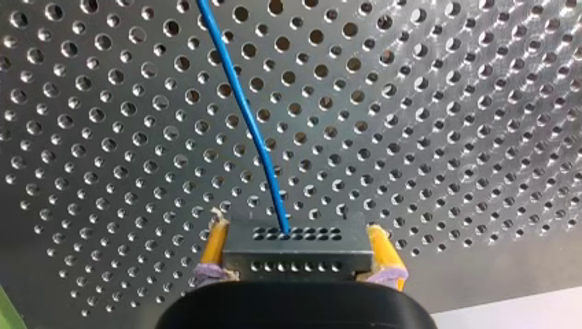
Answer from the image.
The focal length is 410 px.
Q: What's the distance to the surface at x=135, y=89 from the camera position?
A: approx. 0.237 meters
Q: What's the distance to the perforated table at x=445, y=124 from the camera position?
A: approx. 0.254 meters
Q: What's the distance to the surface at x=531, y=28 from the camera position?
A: approx. 0.232 meters
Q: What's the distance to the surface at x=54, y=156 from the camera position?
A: approx. 0.255 meters
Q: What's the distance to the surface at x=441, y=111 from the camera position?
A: approx. 0.250 meters
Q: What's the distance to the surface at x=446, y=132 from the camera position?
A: approx. 0.256 meters
